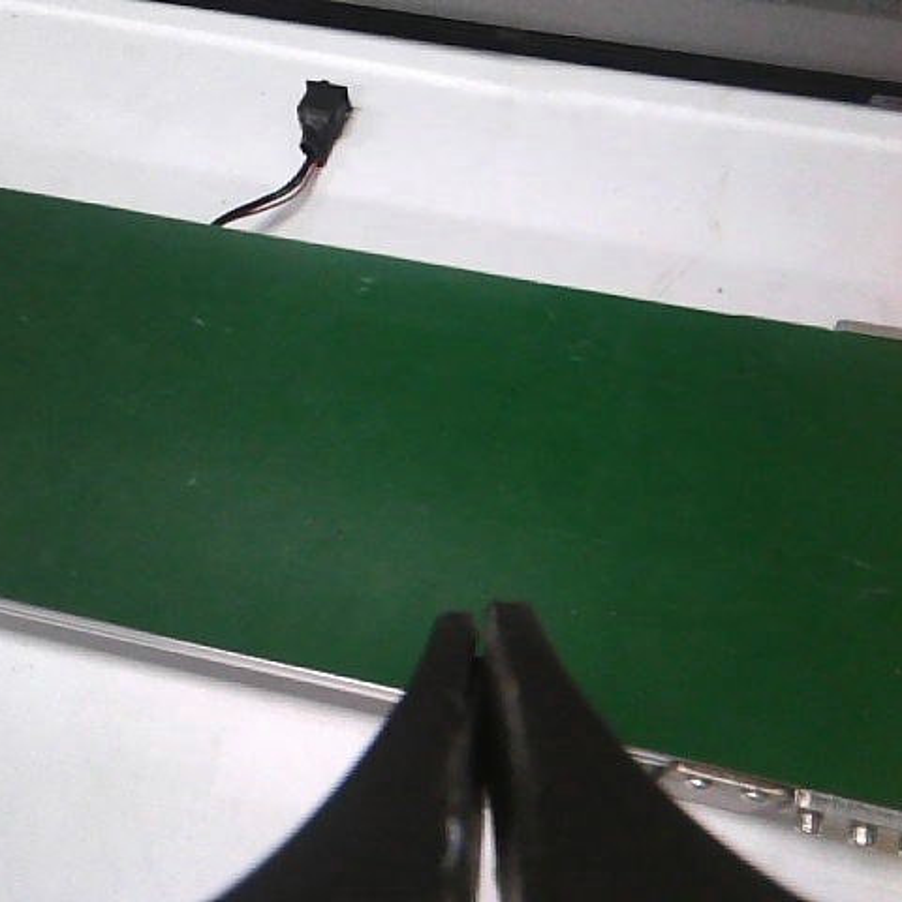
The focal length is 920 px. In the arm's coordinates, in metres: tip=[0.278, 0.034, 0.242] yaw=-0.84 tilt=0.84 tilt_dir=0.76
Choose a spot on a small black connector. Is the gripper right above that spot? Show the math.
Small black connector: at (324, 108)
Where the gripper would land: (516, 814)
Offset right in the picture ≈ -0.081 m
Offset up in the picture ≈ 0.314 m
Picture right, in the arm's axes = (cos(yaw), sin(yaw)) = (cos(-0.84), sin(-0.84)) = (0.667, -0.745)
Picture up, in the arm's axes = (-sin(yaw), cos(yaw)) = (0.745, 0.667)
Move = offset right * picture right + offset up * picture up = -0.081 * (0.667, -0.745) + 0.314 * (0.745, 0.667) = (0.180, 0.270) m
Goal = tip + move = (0.278, 0.034) + (0.180, 0.270) = (0.458, 0.304) m
Distance to move = sqrt(0.180^2 + 0.270^2) = 0.324 m
Lined up (within 0.02 m)? 0.324 >= 0.02, so no
